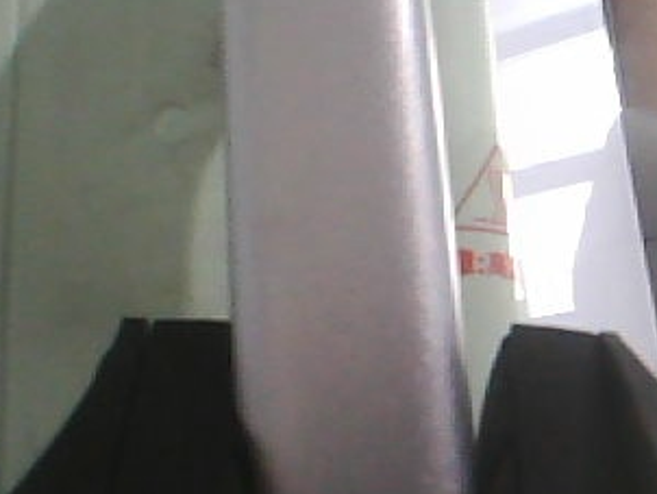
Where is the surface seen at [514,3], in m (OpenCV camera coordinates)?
(0.141, -0.185, 0.793)

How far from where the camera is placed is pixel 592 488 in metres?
0.088

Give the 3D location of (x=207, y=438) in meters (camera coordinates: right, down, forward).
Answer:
(-0.010, 0.016, 0.090)

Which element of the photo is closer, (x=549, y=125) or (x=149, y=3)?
(x=149, y=3)

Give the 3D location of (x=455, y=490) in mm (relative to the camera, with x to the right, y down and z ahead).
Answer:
(11, 20, 91)

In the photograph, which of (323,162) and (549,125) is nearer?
(323,162)

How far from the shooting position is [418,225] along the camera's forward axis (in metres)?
0.093

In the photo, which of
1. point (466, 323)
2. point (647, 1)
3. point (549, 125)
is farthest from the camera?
point (647, 1)

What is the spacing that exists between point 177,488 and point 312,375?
1.4 centimetres

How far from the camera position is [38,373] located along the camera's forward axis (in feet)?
0.466

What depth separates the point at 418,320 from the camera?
92mm

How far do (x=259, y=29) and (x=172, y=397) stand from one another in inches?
1.30

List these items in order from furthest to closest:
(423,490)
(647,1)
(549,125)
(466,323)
(647,1) > (549,125) > (466,323) > (423,490)

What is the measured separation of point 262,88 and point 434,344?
27mm

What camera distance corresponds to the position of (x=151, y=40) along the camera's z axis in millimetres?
145

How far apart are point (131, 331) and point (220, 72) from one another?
0.050 metres

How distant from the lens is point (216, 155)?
136 mm

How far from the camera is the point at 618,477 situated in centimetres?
8.9

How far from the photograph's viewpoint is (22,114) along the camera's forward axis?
149mm

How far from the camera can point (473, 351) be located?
0.132 meters
